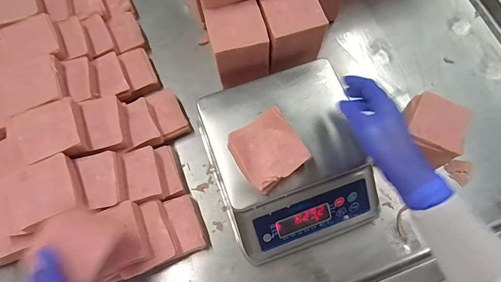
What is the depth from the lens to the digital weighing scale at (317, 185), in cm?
54.0
